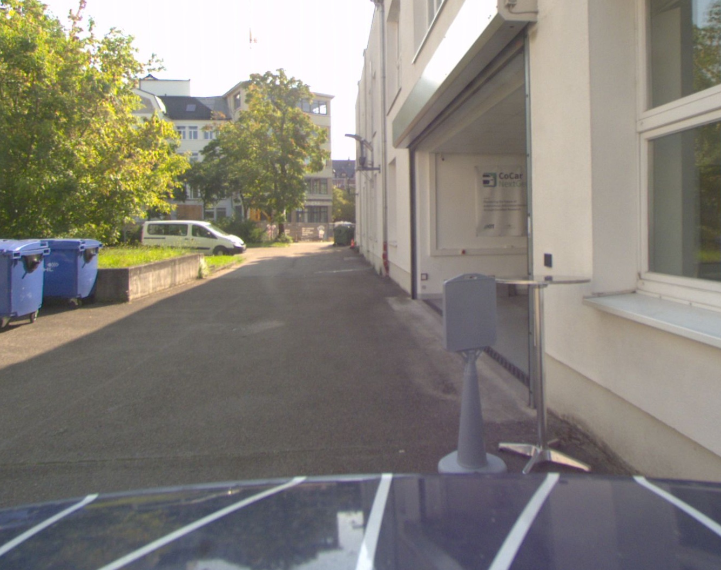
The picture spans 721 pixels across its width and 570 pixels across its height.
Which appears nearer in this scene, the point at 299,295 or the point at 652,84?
the point at 652,84

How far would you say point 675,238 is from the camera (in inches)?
121

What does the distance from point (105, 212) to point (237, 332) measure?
877cm

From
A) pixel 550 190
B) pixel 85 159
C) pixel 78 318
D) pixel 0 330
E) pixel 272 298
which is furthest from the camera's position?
pixel 85 159

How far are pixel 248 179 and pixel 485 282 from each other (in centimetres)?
3203

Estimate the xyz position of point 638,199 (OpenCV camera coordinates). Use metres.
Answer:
(1.78, -0.54, 2.98)

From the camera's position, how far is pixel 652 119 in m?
2.82

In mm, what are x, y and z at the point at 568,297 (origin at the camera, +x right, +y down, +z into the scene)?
(1479, 85, 3399)

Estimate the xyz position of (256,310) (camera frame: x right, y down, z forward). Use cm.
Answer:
(-206, 48, 1034)

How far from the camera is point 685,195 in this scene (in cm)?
302

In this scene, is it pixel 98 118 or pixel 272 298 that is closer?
pixel 272 298

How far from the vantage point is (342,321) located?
29.5 ft

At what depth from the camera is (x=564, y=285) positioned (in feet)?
11.4

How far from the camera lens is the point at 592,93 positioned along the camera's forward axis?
9.41 feet

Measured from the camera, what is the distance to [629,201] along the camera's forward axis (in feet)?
9.88

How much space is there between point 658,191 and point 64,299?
9813 millimetres

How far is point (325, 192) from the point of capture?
72722 millimetres

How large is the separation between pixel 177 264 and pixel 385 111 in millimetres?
7289

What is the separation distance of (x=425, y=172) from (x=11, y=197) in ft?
34.1

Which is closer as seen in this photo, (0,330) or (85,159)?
(0,330)

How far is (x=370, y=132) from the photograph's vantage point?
18.9 metres

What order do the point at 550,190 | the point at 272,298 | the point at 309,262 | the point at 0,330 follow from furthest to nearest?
1. the point at 309,262
2. the point at 272,298
3. the point at 0,330
4. the point at 550,190

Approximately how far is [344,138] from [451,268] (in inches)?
256
